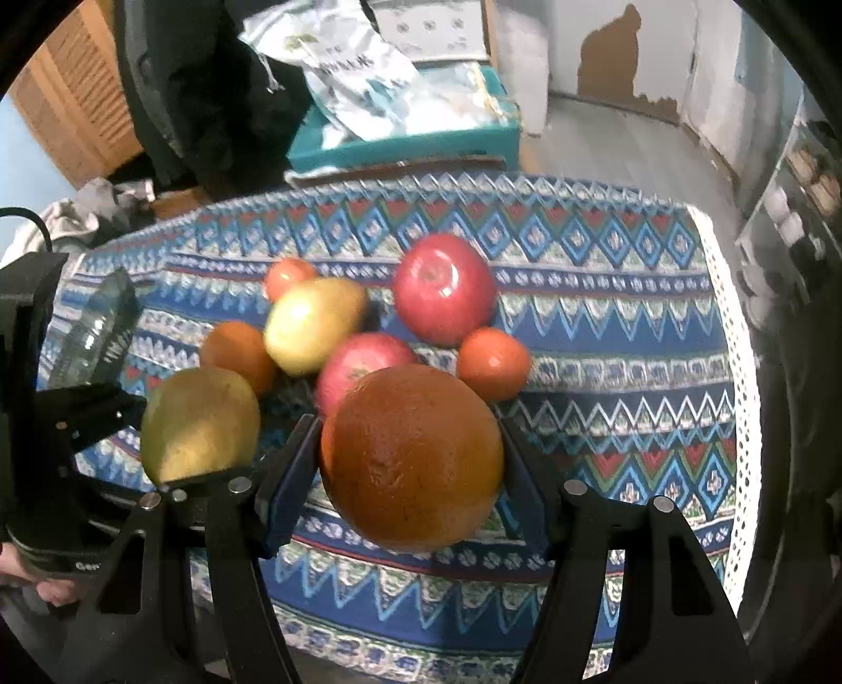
The true width of the red apple at column 445, row 290 is 6.7 centimeters.
Between the red apple at column 445, row 290 and the teal box, the one that lies farther from the camera is the teal box.
